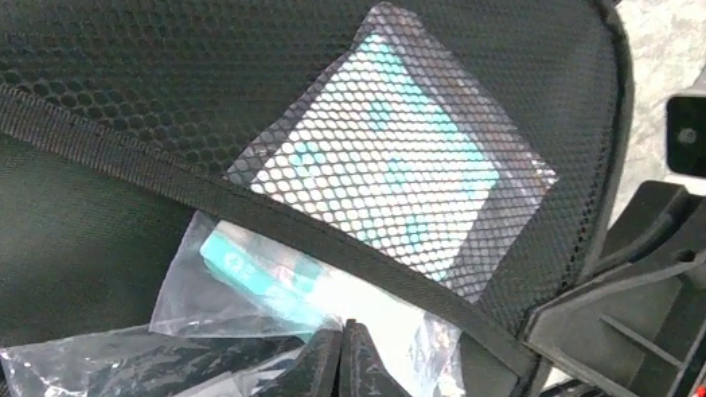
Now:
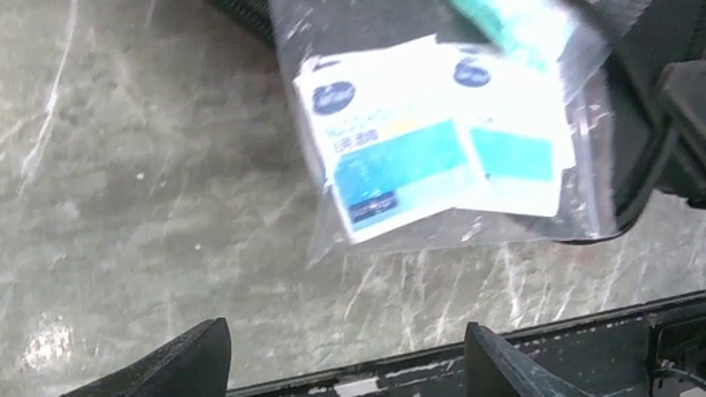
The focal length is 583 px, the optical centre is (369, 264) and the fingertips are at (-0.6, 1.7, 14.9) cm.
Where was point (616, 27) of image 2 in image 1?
[470, 294]
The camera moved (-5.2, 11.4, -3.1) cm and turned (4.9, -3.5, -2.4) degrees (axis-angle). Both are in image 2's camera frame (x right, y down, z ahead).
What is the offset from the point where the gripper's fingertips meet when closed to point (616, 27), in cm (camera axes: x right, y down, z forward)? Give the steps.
Same point in image 1: (470, 294)
Lens distortion: small
Without the rotation = (470, 294) rotated by (-4.9, 3.5, 2.4) degrees = (506, 350)
Disparity in y = 350 − 27 = 323 px
Pixels from centre = 350 − 264 = 86 px
Depth = (focal length × move down − pixels from centre × move ahead) / disparity = (583 × 11.4 − 86 × (-3.1)) / 323 = (6646.2 − (-266.6)) / 323 = 6912.8 / 323 = 21.4 cm
Right of the camera ≈ 9.2 cm
Down from the camera ≈ -8.8 cm
From the fingertips = (right, down, depth) − fingertips = (9.2, -8.8, 21.4) − (-0.6, 1.7, 14.9) = (9.8, -10.5, 6.5) cm
Between the fingers? no
